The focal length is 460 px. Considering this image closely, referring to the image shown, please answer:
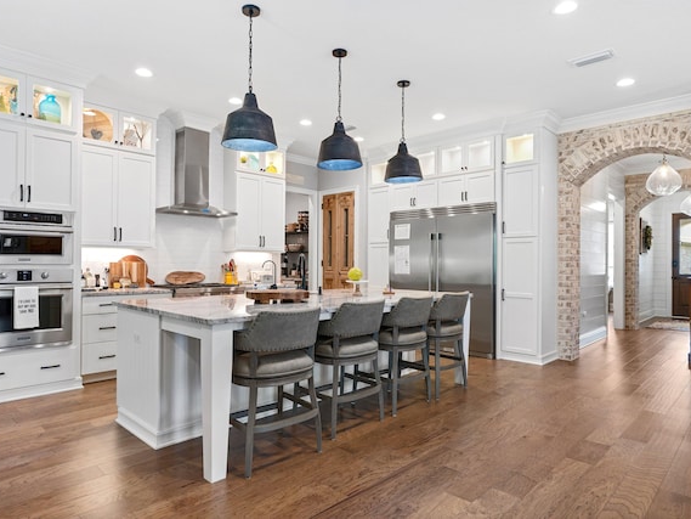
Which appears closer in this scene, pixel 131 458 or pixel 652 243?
pixel 131 458

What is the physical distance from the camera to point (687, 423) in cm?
340

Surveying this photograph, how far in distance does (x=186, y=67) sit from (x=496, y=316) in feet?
14.3

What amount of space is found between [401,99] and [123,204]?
3179 mm

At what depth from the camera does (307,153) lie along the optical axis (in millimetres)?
7434

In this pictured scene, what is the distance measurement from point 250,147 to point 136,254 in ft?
8.97

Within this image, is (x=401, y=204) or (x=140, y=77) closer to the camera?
(x=140, y=77)

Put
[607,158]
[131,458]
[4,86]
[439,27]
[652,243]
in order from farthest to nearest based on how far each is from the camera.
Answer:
[652,243] > [607,158] > [4,86] > [439,27] > [131,458]

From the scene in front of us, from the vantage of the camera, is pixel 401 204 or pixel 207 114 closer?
pixel 207 114

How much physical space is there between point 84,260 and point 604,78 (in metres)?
5.54

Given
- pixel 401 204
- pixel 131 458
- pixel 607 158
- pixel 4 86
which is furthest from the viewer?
pixel 401 204

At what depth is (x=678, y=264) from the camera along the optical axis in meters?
10.1

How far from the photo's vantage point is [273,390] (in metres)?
3.56

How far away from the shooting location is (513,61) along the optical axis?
13.1ft

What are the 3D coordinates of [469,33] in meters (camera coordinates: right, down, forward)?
(0.94, -1.72, 3.52)

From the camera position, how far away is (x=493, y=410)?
3.69 meters

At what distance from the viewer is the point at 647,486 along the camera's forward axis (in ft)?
8.00

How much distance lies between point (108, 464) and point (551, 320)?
193 inches

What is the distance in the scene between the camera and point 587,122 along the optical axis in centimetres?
544

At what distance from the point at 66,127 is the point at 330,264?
14.5 feet

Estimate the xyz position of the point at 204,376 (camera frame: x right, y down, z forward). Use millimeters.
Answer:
(-760, 629, 2515)

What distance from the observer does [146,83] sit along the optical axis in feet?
15.0

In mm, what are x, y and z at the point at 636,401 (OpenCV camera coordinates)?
(2484, 1212, 3932)
